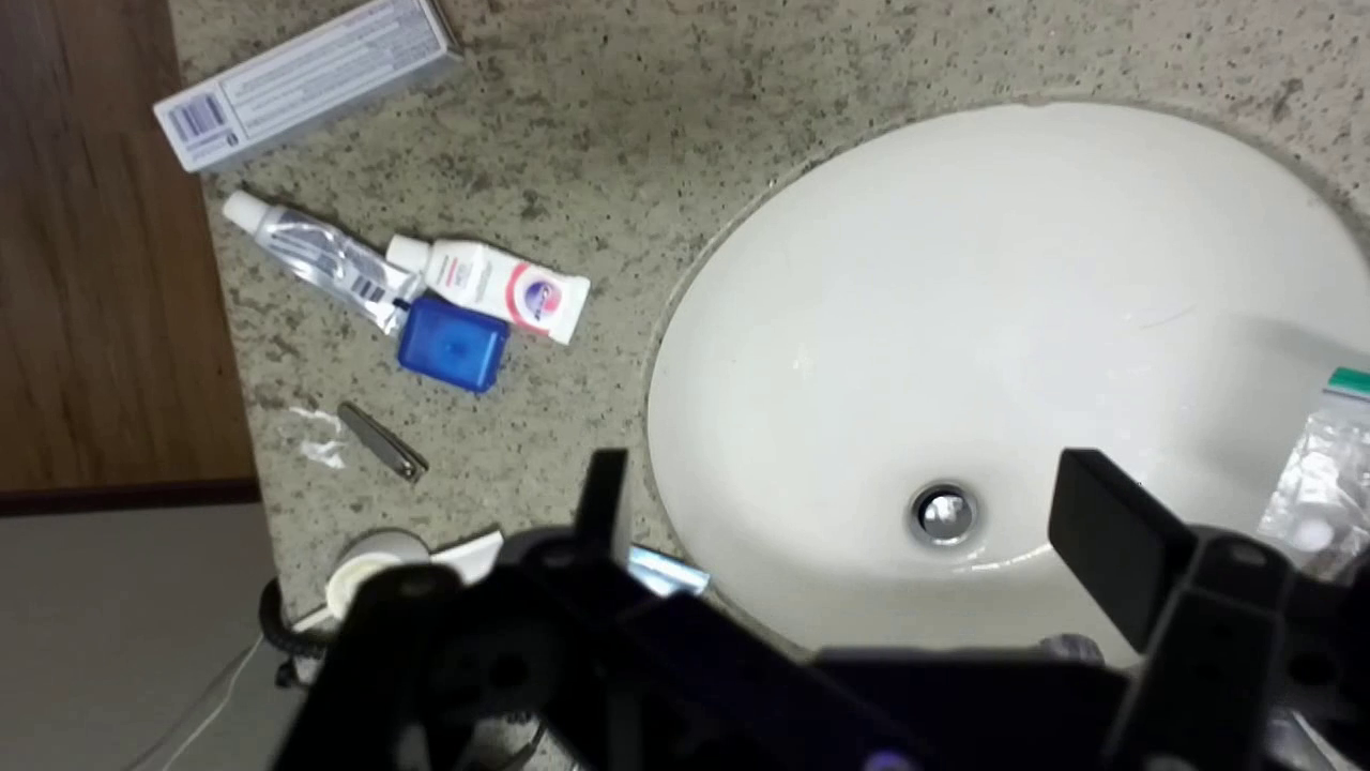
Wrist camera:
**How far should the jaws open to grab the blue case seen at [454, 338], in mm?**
52 mm.

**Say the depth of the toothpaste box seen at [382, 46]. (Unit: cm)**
37.0 cm.

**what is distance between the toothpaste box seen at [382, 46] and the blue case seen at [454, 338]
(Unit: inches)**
5.6 in.

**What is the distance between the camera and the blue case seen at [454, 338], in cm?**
41.0 cm.

